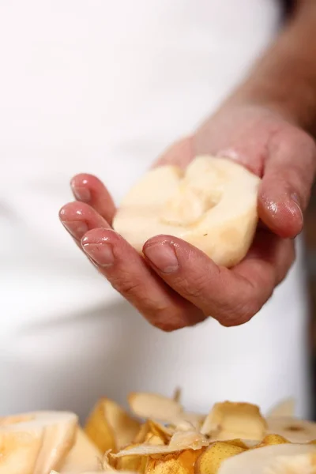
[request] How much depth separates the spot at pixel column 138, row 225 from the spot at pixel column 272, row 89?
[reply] 10.6 centimetres
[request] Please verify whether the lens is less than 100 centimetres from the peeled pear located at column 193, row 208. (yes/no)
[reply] yes
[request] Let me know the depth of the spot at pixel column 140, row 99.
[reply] 60.7 centimetres
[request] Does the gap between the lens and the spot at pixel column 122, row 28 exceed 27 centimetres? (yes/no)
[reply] yes
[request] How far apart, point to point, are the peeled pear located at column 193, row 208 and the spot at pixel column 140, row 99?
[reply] 15.4 centimetres
